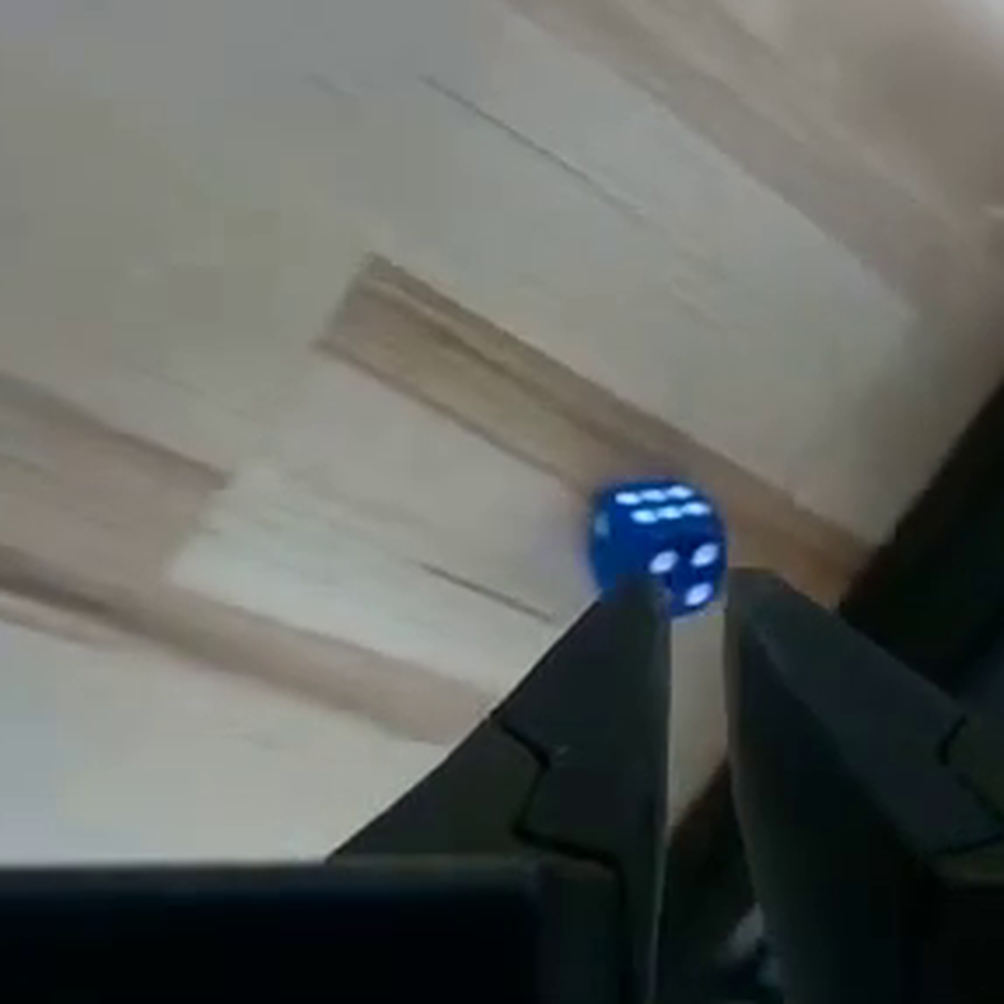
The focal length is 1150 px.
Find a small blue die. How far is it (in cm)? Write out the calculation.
Pixel: (659, 540)
Edges: (589, 549), (725, 549)
Apparent size = 725 − 589 = 136 px
True size ≈ 1.9 cm
Depth = focal length × true size ÷ apparent size = 1150 × 1.9 ÷ 136 = 16.1 cm
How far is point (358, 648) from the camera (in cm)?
14.5
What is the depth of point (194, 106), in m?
0.11
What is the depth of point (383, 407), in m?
0.13
